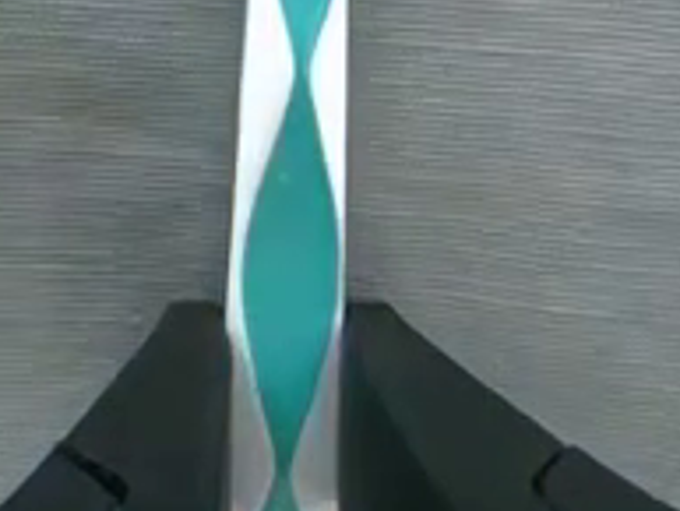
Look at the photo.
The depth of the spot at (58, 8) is 4.1 in.
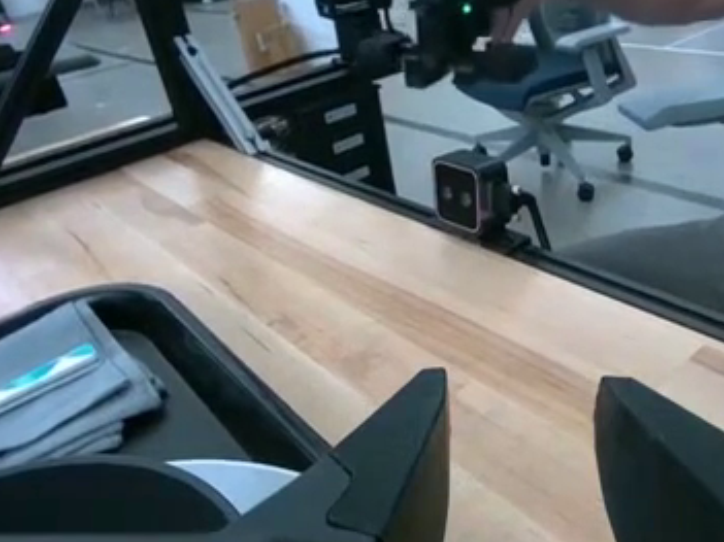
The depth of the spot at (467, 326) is 13.9 in.
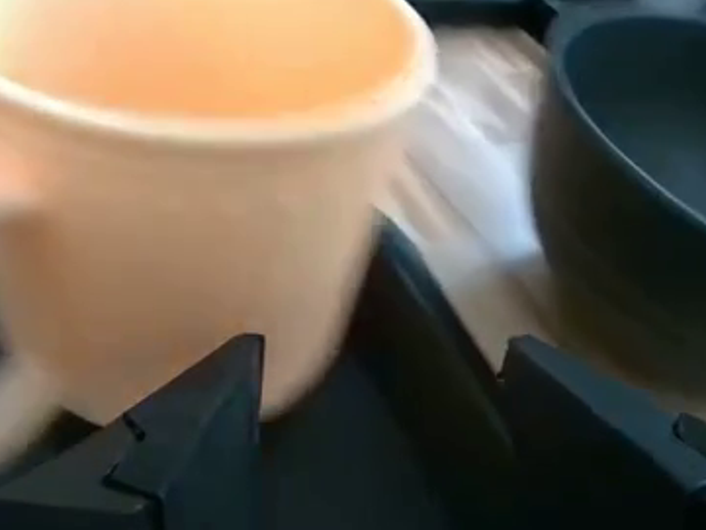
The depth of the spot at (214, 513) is 3.1 in.
